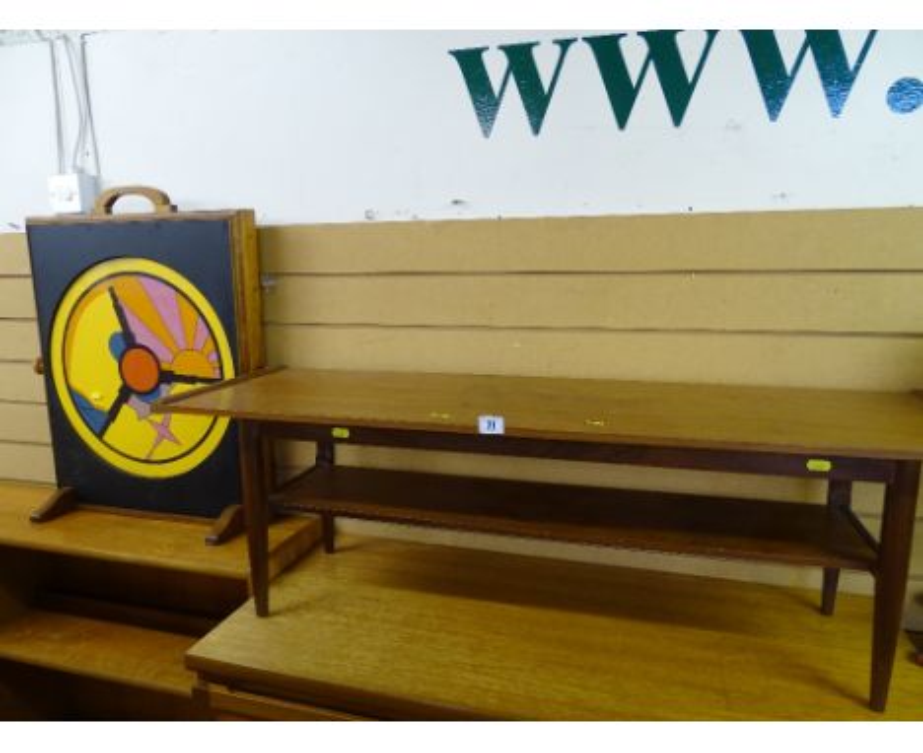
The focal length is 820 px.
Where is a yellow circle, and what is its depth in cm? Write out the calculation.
Location: (119, 336)
Opposite edges: (115, 259), (162, 478)
Apparent span = √((162 - 115)² + (478 - 259)²) = 224 px
True span ≈ 47.8 cm
Depth = focal length × true span / apparent span = 820 × 47.8 / 224 = 175.0 cm
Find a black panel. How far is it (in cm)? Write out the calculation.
Location: (210, 278)
Opposite edges: (123, 223), (154, 511)
Apparent span = √((154 - 123)² + (511 - 223)²) = 290 px
True span ≈ 61.2 cm
Depth = focal length × true span / apparent span = 820 × 61.2 / 290 = 173.0 cm
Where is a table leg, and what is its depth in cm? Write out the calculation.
Location: (255, 511)
Opposite edges: (251, 422), (263, 616)
Apparent span = √((263 - 251)² + (616 - 422)²) = 194 px
True span ≈ 34.2 cm
Depth = focal length × true span / apparent span = 820 × 34.2 / 194 = 144.6 cm
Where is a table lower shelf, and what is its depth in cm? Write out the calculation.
Location: (588, 513)
Opposite edges: (275, 495), (872, 548)
Apparent span = √((872 - 275)² + (548 - 495)²) = 599 px
True span ≈ 104.6 cm
Depth = focal length × true span / apparent span = 820 × 104.6 / 599 = 143.2 cm
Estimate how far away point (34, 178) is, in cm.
188.6
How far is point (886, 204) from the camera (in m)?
1.425
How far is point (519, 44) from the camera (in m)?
1.524
